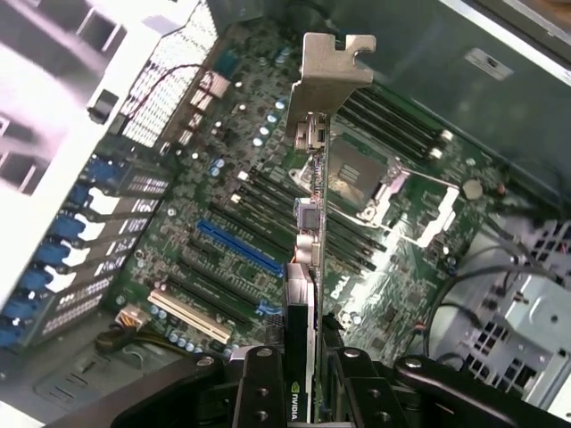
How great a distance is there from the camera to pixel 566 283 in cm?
30.3

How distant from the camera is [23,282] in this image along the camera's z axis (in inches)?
8.62

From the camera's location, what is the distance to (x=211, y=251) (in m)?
0.338

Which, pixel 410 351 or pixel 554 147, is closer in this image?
pixel 554 147

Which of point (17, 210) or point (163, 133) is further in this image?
point (17, 210)

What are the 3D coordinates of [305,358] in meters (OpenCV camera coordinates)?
(0.008, 0.052, 0.130)

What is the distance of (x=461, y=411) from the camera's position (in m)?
0.085

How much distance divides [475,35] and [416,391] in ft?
0.697

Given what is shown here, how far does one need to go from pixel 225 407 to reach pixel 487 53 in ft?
0.828

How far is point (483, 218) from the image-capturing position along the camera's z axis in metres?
0.353

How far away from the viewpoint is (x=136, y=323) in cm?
31.8

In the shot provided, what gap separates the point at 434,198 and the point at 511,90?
0.419 feet

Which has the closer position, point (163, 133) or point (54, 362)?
point (54, 362)

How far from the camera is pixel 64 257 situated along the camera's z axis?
0.227m

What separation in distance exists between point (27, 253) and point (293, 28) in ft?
0.941

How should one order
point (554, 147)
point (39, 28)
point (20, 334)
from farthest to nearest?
point (39, 28), point (554, 147), point (20, 334)

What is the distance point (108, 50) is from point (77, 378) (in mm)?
273

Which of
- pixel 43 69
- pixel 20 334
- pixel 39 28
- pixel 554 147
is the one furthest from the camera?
pixel 43 69

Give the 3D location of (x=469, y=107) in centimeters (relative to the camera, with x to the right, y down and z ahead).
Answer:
(15.7, -9.4, 29.6)

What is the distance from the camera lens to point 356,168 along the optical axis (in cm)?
34.4

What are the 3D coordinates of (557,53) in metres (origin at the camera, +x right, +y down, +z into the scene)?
(0.156, -0.095, 0.199)

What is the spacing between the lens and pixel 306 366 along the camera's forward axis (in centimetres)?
12.9

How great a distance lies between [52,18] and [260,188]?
0.252 metres
